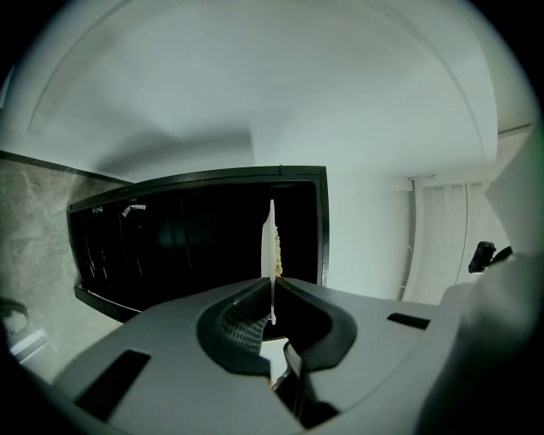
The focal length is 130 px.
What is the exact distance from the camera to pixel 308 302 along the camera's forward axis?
63mm

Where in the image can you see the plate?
(270, 247)

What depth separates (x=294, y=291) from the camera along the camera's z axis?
7.6cm

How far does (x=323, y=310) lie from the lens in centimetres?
5.3
